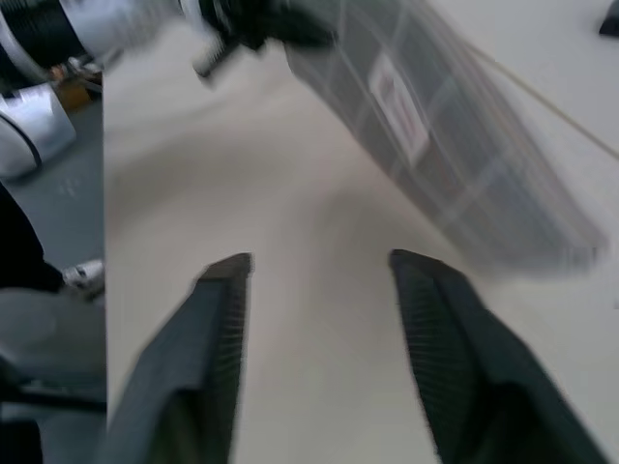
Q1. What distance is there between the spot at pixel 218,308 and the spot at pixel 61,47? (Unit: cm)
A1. roughly 29.7 cm

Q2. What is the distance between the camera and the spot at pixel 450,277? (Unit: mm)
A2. roughly 77 mm

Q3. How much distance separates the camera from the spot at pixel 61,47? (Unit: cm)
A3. roughly 27.1 cm

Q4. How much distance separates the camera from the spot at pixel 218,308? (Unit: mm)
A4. roughly 68 mm

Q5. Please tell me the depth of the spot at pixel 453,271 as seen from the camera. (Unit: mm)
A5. roughly 83 mm

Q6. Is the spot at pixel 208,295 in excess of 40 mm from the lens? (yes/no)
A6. yes

